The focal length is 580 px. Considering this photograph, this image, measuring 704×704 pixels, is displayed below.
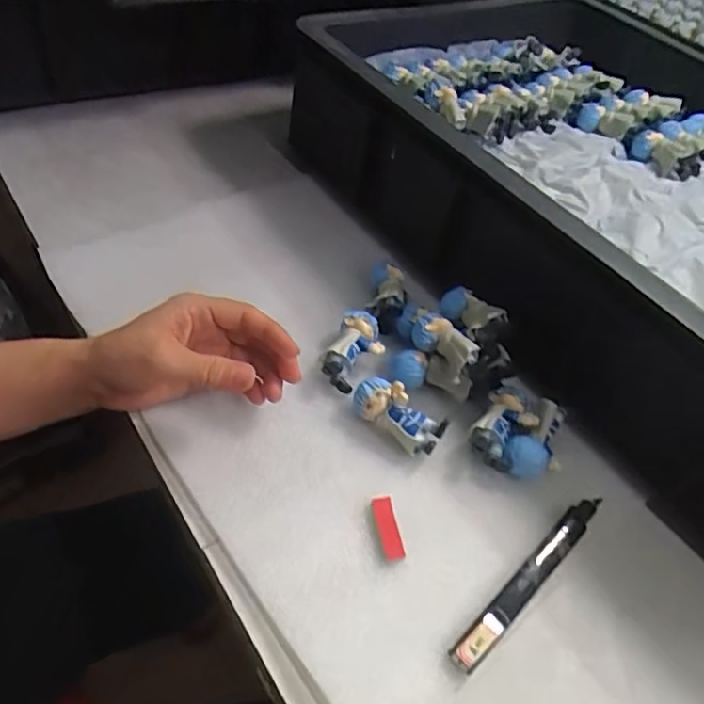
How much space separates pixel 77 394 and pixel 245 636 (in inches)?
6.65

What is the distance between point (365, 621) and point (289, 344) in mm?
159

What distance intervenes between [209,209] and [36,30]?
25.4cm

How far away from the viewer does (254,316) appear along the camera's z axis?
34.8cm

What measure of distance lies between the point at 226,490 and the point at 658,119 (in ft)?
1.84

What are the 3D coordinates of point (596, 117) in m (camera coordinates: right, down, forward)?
(0.250, -0.241, 0.592)

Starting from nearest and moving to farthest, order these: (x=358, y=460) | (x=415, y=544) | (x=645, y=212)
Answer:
(x=415, y=544), (x=358, y=460), (x=645, y=212)

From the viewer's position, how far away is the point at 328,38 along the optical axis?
478 millimetres

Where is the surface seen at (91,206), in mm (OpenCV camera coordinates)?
(-220, -123, 488)

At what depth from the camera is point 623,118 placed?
0.58 meters

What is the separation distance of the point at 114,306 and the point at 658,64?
0.66m

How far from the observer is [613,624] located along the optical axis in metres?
0.33

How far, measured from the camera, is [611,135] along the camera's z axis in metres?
0.58

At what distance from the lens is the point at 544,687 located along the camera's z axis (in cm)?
29.9

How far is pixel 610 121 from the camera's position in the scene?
585 millimetres

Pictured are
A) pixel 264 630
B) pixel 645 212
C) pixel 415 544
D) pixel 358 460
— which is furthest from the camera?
pixel 645 212

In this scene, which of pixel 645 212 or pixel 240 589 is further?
pixel 645 212

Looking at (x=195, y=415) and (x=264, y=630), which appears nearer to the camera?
(x=264, y=630)

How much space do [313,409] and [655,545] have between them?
0.23 metres

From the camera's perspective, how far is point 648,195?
1.608ft

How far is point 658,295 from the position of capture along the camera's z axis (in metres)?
0.32

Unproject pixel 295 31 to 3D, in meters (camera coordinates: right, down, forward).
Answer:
(-0.049, -0.274, 0.494)

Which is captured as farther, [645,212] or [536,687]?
[645,212]
